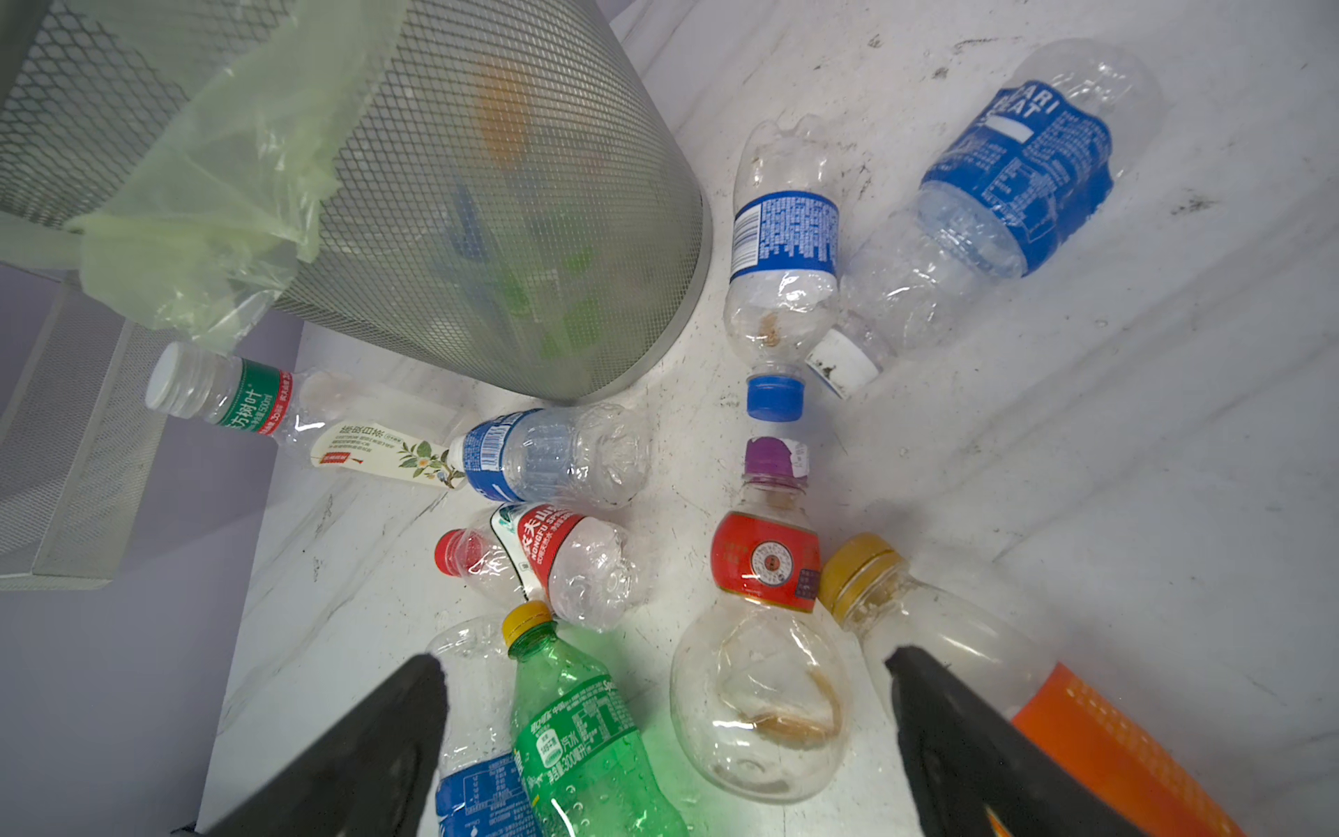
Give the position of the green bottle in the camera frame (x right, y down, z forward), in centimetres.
-3.8, 16.2, 22.8

